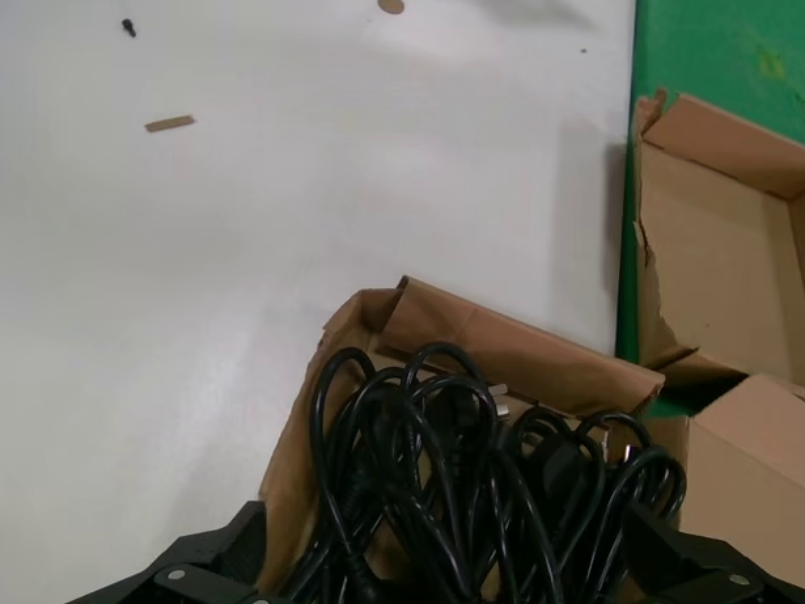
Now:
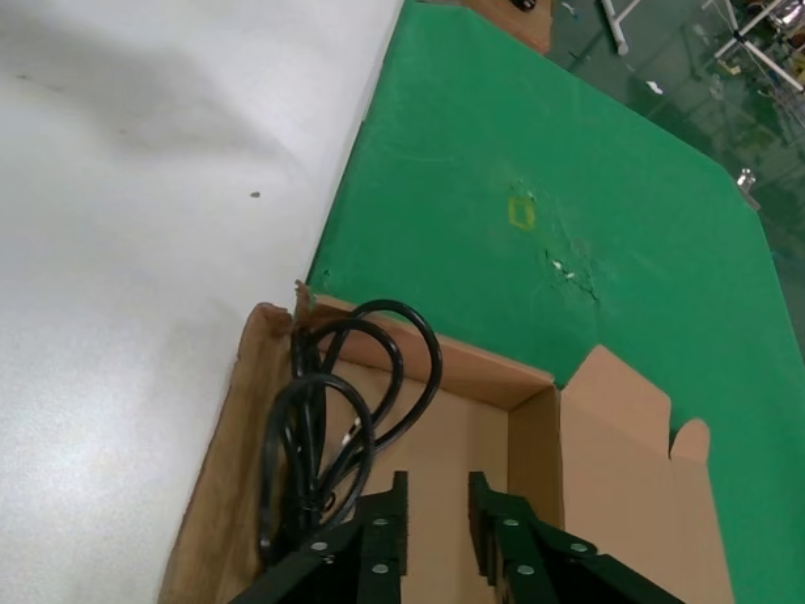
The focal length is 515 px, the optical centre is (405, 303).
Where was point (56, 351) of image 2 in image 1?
[506, 137]
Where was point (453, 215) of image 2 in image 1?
[719, 67]
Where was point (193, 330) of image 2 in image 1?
[573, 131]
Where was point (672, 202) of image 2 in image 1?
out of view
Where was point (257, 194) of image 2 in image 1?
[584, 50]
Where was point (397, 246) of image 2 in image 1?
[685, 87]
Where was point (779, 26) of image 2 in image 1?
out of view
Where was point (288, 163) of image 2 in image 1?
[598, 30]
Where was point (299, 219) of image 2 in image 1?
[615, 67]
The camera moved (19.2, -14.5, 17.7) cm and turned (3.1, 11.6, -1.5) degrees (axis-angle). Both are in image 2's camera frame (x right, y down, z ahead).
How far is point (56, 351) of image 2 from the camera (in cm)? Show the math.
In image 1: (506, 137)
Lens distortion: small
With the camera's turn undone = (506, 137) rotated by (-3.1, -11.6, 1.5) degrees = (404, 171)
Shift in x = 404 - 56 = 348 px
Pixels from centre = 404 - 405 = -1 px
Depth = (focal length × move right - pixels from centre × move ahead) / shift = (515 × 19.2 - (-1) × 17.7) / 348 = (9888 - (-17.7)) / 348 = 9905.7 / 348 = 28.5 cm
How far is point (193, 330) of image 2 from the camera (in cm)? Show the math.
In image 1: (573, 131)
Lens distortion: small
With the camera's turn undone = (573, 131) rotated by (-3.1, -11.6, 1.5) degrees = (465, 171)
Shift in x = 465 - 193 = 272 px
Pixels from centre = 465 - 405 = 60 px
Depth = (focal length × move right - pixels from centre × move ahead) / shift = (515 × 19.2 - 60 × 17.7) / 272 = (9888 - 1062) / 272 = 8826 / 272 = 32.4 cm
